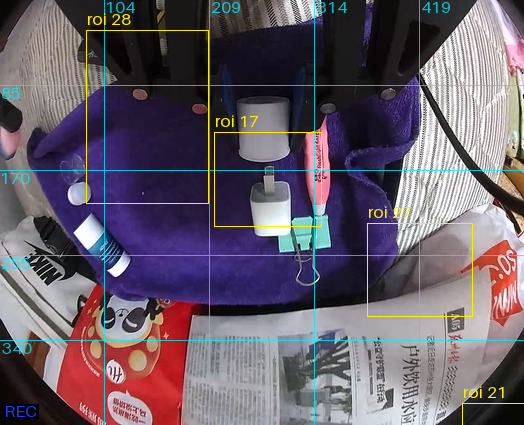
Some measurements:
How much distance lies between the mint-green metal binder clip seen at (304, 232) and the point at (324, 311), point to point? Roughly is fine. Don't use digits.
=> seventy millimetres
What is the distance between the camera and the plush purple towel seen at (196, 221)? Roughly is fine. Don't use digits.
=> one hundred sixty-seven millimetres
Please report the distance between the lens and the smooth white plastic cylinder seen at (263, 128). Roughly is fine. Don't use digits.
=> ninety-eight millimetres
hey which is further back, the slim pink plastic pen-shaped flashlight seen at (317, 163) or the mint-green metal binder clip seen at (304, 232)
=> the mint-green metal binder clip
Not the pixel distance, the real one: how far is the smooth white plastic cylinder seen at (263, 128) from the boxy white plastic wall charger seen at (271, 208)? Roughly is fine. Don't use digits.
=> fifty-one millimetres
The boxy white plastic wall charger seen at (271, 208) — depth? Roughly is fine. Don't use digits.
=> one hundred twenty-seven millimetres
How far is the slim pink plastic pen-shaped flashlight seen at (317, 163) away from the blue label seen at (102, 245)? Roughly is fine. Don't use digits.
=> two hundred twenty-eight millimetres
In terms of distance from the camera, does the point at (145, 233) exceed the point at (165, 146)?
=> yes
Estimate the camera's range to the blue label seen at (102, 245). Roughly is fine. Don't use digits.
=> one hundred sixty-three millimetres
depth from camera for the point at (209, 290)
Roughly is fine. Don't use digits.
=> one hundred eighty-eight millimetres
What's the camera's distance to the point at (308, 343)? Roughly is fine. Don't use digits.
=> one hundred thirty-two millimetres
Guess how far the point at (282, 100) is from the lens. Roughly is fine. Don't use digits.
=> ninety-six millimetres
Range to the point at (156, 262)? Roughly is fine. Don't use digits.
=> two hundred two millimetres
